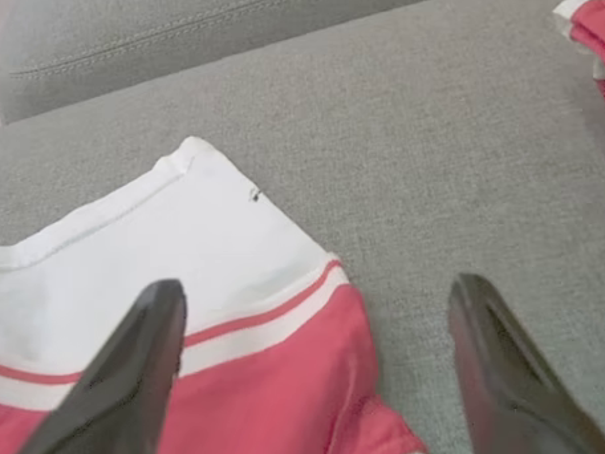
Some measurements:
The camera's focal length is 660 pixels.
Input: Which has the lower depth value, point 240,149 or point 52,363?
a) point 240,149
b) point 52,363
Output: b
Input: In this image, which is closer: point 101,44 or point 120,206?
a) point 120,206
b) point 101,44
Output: a
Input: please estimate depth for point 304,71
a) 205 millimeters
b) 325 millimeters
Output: b
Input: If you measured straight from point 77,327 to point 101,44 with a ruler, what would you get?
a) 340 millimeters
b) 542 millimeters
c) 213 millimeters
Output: a
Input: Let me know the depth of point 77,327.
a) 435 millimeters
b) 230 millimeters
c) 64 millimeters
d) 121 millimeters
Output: b
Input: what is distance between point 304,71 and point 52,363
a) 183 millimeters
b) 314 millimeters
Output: a
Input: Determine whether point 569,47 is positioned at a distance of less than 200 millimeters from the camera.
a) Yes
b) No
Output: b
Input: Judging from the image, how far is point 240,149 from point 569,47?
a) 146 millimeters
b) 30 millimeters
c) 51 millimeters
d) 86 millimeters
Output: a
